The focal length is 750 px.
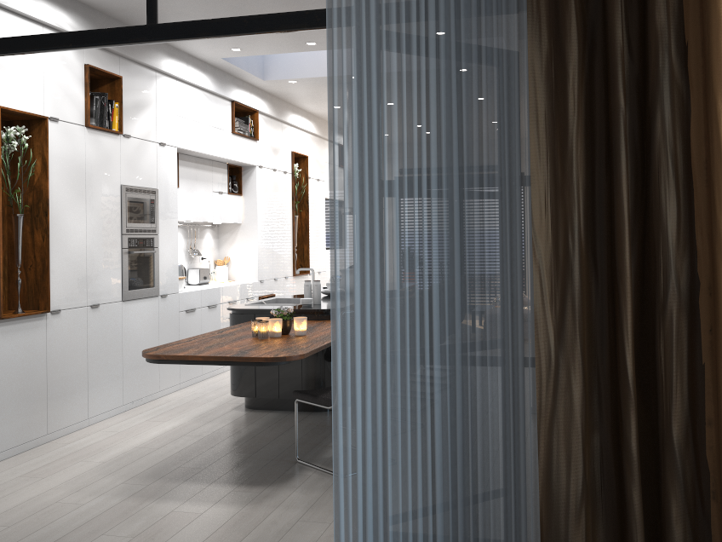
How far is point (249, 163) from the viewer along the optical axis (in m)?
9.16

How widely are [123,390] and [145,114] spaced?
2473 mm

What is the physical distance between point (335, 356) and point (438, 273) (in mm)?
362

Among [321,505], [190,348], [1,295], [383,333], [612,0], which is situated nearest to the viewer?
[612,0]

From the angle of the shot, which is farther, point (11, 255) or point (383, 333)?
point (11, 255)

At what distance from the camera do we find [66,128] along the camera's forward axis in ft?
19.1

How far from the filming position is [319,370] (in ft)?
20.6

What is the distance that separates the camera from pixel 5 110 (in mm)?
5197

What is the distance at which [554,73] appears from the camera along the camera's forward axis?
68.0 inches

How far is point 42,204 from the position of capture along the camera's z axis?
220 inches

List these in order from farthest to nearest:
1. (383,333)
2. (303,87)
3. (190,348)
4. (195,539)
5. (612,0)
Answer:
1. (303,87)
2. (190,348)
3. (195,539)
4. (383,333)
5. (612,0)

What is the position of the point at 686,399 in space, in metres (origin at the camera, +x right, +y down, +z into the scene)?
(0.75, 0.29, 1.72)

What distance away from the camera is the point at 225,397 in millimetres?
7147

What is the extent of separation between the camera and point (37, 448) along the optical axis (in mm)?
5515

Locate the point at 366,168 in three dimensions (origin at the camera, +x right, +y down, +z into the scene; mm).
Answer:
(15, -268, 1964)

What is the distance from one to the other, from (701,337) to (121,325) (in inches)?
221

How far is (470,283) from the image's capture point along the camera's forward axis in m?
1.92

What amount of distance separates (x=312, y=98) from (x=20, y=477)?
6452 millimetres

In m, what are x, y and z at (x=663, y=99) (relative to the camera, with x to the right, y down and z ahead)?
(0.70, -0.39, 1.70)

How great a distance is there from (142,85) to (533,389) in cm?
588

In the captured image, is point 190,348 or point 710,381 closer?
point 710,381

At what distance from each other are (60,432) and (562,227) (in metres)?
5.09

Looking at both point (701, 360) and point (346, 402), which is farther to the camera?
point (346, 402)
